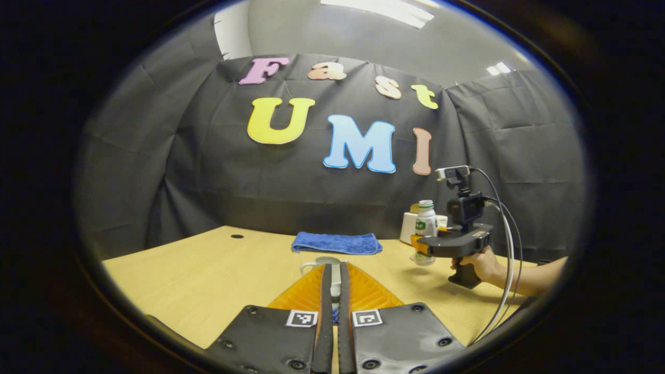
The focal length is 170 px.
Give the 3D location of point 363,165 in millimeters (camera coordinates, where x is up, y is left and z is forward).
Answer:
(129, -164, 863)

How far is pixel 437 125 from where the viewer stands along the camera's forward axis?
98.9cm

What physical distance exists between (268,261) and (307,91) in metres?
1.062

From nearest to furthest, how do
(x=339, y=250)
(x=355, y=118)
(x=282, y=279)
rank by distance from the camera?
(x=282, y=279) → (x=339, y=250) → (x=355, y=118)

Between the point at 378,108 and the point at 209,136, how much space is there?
103.6 centimetres

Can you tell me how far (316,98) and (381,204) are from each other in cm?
80.6

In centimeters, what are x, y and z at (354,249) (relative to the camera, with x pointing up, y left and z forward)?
(-28.3, -8.9, 62.2)

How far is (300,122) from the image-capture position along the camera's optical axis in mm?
851

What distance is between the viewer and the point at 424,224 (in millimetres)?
361

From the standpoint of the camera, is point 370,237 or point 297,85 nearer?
point 370,237

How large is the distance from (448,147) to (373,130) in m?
0.599

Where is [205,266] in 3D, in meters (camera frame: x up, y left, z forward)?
(-0.246, 0.351, 0.314)

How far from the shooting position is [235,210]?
0.766m

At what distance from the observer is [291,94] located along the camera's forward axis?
2.915 feet

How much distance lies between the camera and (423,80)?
1083 millimetres

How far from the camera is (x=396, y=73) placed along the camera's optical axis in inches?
41.88

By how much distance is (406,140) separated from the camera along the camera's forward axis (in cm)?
92.7

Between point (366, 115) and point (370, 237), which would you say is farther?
point (366, 115)

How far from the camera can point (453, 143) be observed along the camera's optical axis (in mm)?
964

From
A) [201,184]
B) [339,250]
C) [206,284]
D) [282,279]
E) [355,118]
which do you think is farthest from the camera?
[355,118]

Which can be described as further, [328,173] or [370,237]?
[328,173]

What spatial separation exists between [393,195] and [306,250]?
0.551m

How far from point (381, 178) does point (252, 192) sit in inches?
26.46
